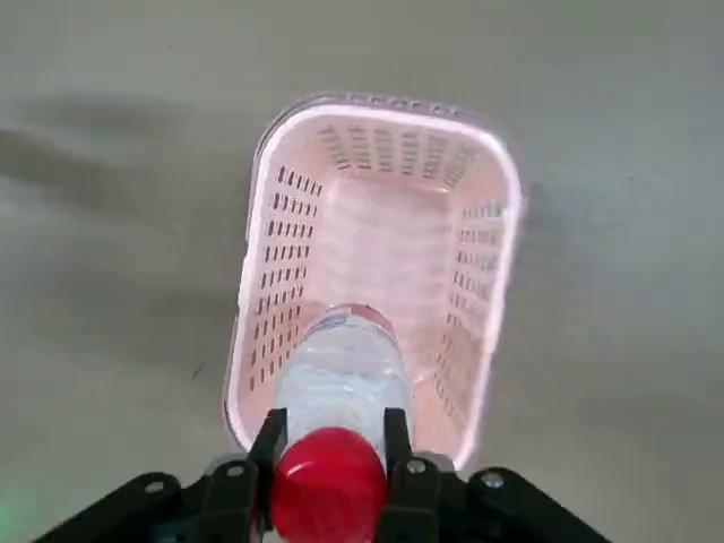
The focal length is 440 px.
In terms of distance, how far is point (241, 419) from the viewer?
33.7 centimetres

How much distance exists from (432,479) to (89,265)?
21.11 inches

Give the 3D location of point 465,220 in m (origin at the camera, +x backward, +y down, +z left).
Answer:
(-0.440, -0.054, -0.102)

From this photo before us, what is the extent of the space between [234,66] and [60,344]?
0.389 metres

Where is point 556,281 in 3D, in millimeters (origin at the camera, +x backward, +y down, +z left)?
(-473, 8, -209)

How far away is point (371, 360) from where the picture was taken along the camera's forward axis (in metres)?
0.176

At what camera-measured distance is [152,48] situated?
48.7 centimetres

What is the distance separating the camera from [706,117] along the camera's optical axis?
448mm

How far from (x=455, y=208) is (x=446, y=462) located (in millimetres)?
249

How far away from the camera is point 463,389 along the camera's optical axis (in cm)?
35.6

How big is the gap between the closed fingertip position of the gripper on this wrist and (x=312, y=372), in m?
0.022

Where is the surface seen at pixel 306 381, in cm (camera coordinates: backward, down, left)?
(-15.9, 3.9, 2.1)

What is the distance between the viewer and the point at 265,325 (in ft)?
1.216

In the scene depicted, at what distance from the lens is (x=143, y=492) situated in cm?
10.0

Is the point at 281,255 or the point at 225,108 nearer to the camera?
the point at 281,255

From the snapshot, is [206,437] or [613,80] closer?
[613,80]

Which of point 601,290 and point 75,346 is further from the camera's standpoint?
point 75,346

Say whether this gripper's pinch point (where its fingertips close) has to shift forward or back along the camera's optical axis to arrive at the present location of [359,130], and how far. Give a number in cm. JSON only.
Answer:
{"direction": "forward", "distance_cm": 18.2}

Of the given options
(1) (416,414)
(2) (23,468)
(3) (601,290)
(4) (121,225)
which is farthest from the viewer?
(2) (23,468)

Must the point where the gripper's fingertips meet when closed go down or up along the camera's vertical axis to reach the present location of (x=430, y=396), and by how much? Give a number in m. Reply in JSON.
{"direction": "down", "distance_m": 0.072}

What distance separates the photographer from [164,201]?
0.500 m

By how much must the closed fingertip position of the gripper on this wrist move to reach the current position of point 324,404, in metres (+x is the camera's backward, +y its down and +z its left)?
(0.013, -0.012, 0.004)

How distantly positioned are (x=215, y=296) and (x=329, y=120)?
27.4cm

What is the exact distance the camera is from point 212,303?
50.6 centimetres

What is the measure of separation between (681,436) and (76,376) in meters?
0.702

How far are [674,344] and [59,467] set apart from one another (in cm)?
73.7

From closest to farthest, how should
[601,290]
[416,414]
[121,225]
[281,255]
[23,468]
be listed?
[281,255] < [416,414] < [601,290] < [121,225] < [23,468]
